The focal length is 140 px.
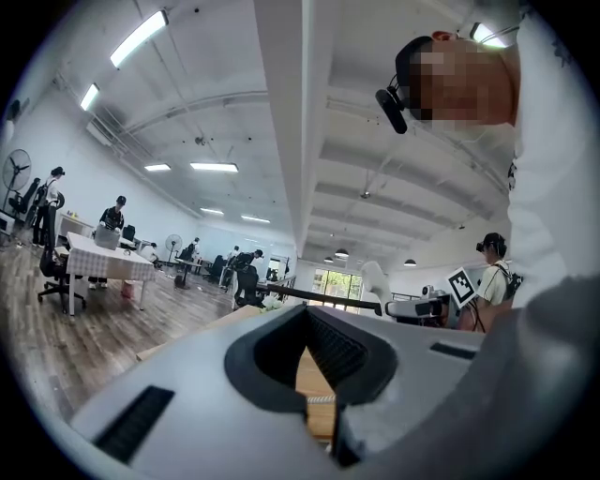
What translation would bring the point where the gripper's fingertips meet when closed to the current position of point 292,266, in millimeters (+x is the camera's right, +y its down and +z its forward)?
(-419, 1192, 5558)

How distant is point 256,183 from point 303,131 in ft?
12.48

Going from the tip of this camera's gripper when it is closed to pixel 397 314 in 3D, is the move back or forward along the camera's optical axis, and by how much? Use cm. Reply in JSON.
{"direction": "forward", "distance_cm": 7.8}

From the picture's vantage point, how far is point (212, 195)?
213.77 inches

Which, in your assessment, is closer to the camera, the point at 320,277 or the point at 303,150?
the point at 303,150

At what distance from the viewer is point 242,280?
2513 millimetres

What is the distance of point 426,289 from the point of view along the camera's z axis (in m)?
0.23

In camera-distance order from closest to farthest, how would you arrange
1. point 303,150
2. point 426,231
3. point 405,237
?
point 303,150 < point 426,231 < point 405,237

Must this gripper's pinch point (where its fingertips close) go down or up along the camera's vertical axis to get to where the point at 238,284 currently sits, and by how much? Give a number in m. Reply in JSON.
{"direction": "down", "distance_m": 0.881}

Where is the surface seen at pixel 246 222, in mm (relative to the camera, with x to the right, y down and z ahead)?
(-2474, -598, 5995)

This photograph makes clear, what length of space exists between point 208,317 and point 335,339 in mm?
3059

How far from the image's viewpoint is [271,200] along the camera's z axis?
528.5 cm

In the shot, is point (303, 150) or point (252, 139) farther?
point (252, 139)

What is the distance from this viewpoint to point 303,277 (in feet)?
19.00

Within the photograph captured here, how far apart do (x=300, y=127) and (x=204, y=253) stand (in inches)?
247.74

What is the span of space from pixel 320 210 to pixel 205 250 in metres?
5.08

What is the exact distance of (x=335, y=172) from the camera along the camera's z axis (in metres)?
3.35

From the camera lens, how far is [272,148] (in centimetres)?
287.6

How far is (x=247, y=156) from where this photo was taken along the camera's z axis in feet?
10.45

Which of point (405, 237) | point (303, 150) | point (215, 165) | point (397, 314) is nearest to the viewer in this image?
point (397, 314)

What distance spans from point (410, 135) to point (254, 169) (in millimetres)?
3634

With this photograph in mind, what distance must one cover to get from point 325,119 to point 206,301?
14.900 feet

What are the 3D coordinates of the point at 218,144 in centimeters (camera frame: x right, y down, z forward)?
(-204.6, -225.0, 283.5)

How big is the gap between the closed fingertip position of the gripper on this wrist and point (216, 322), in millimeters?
1015

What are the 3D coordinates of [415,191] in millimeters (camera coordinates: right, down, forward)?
(3017, -1183, 3085)

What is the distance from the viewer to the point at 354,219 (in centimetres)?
524.0

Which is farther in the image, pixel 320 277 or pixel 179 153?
pixel 320 277
